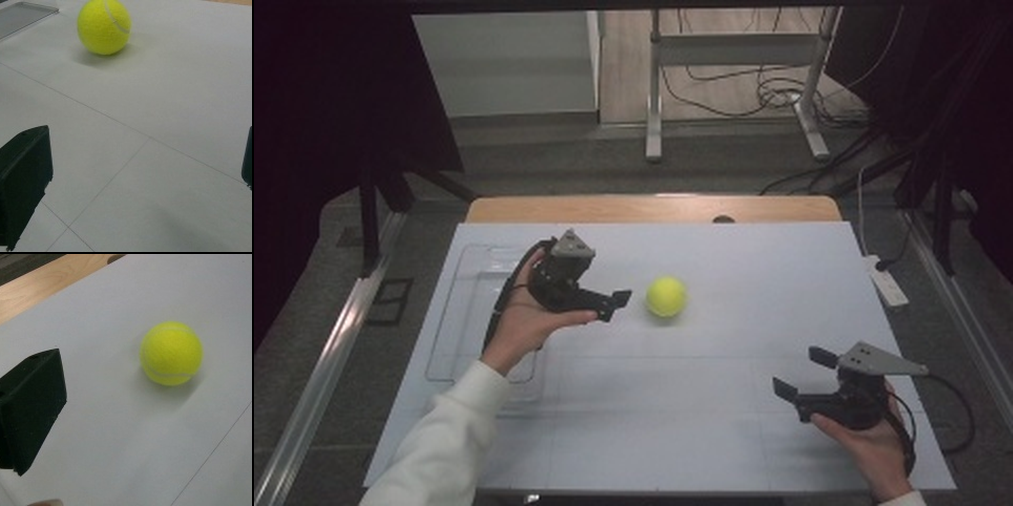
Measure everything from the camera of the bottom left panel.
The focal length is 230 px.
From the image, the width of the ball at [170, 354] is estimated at 62 millimeters.
